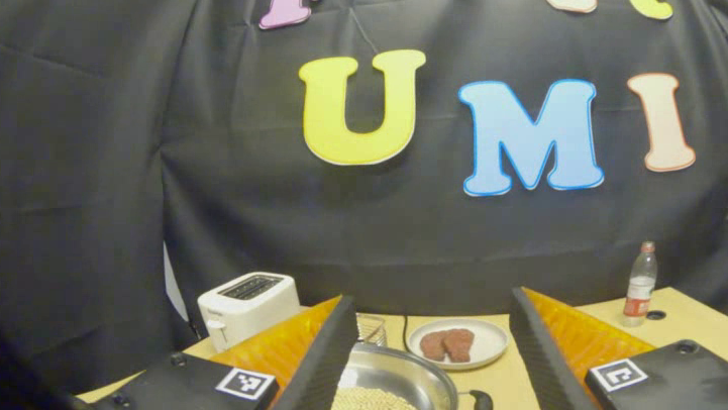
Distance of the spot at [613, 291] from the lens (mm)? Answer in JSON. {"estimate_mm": 650}
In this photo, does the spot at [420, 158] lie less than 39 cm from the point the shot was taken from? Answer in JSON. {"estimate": false}
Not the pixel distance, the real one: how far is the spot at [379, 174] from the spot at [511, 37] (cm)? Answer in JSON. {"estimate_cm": 56.6}
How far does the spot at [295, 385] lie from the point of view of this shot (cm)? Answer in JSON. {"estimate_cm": 8.2}
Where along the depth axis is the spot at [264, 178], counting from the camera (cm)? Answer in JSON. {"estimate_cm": 87.1}
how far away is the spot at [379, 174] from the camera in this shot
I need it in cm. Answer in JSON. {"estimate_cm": 80.0}
